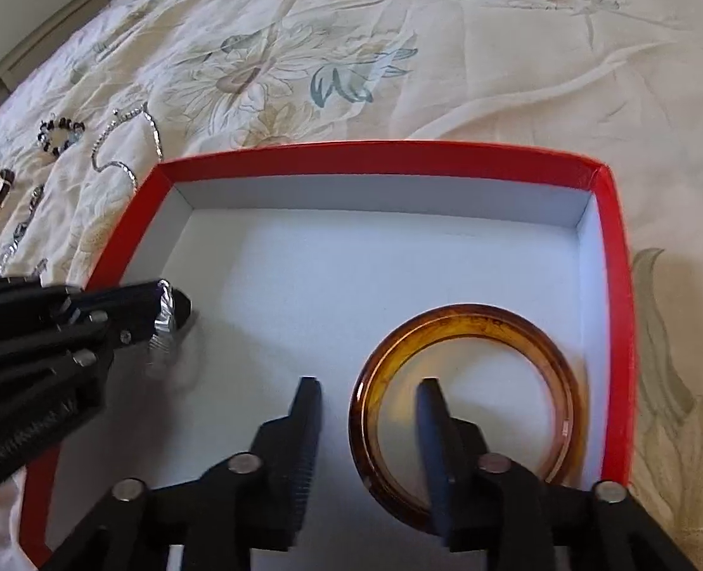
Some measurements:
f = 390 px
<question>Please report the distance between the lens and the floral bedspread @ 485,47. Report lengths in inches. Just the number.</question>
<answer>8.3</answer>
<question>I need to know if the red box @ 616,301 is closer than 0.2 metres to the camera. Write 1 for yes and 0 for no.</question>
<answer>1</answer>
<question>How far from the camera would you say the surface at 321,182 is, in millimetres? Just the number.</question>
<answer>162</answer>
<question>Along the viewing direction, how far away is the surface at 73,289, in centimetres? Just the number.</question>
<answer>13.5</answer>
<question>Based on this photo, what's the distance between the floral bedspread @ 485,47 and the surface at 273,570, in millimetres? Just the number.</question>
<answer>299</answer>
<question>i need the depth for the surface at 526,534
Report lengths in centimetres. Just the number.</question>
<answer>5.4</answer>
